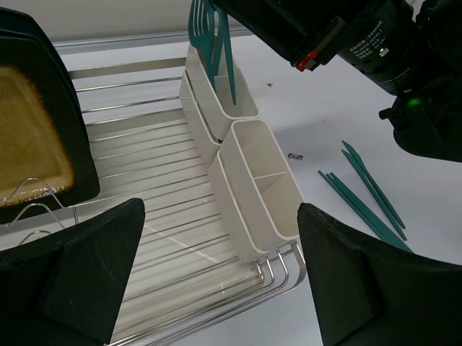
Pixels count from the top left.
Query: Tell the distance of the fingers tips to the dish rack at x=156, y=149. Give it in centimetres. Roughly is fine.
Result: 31 cm.
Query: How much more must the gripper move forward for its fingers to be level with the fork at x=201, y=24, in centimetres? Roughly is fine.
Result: 20 cm more.
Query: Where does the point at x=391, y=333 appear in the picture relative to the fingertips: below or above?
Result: In the picture, the point at x=391, y=333 is below the fingertips.
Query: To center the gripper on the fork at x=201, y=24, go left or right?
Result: Left, as far as I can tell.
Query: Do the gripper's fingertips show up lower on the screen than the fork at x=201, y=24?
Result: Yes.
